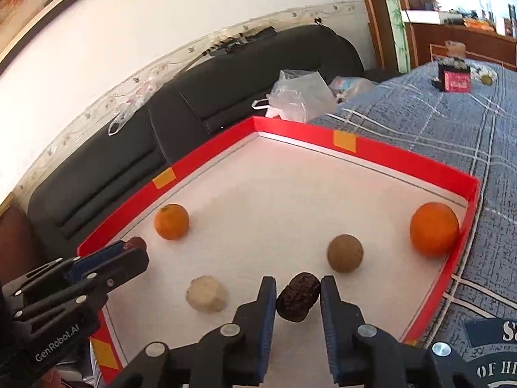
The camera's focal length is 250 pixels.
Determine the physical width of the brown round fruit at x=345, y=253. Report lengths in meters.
Looks like 0.021 m.
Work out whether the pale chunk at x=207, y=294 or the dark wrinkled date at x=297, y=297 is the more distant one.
I'd go with the pale chunk.
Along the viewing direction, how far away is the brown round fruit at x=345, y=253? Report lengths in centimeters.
Its depth is about 13.4 cm.
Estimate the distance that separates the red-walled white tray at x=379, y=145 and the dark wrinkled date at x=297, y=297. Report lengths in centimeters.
Straight line: 13.9 cm.
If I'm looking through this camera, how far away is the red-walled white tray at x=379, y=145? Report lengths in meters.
0.185 m, roughly.
